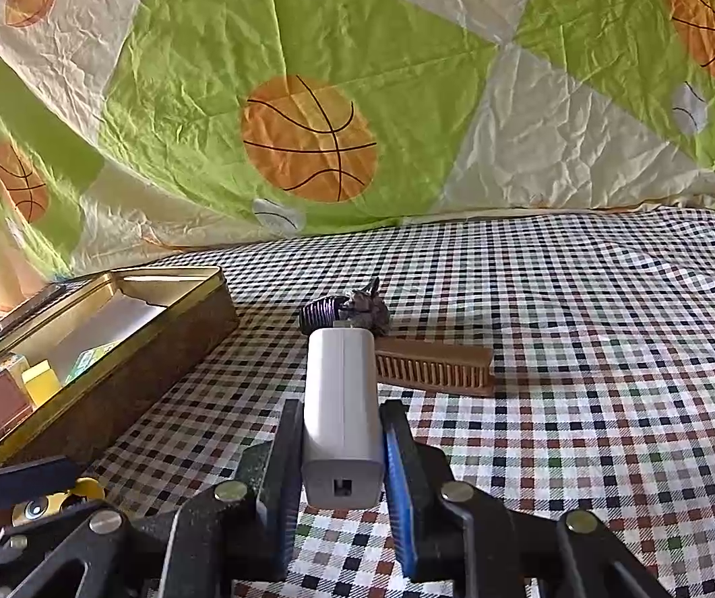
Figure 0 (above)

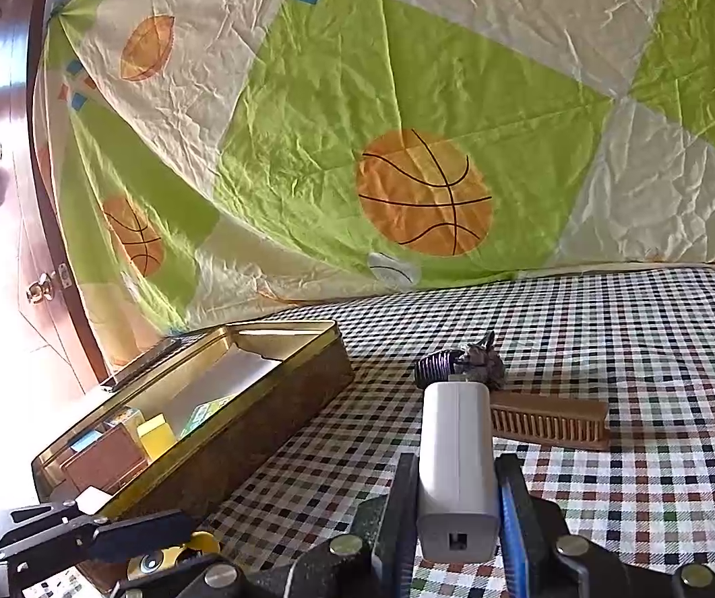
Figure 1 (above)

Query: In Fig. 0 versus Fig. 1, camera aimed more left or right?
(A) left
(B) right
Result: (B) right
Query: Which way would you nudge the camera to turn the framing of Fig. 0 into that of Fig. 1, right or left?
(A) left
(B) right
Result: (A) left
